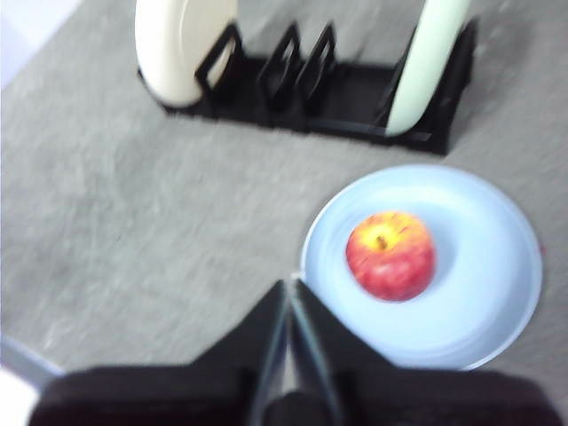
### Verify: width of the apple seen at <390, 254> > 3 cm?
yes

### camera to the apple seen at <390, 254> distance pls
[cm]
31.3 cm

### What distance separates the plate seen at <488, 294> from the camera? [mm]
342 mm

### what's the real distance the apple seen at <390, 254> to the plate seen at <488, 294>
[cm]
10.1 cm

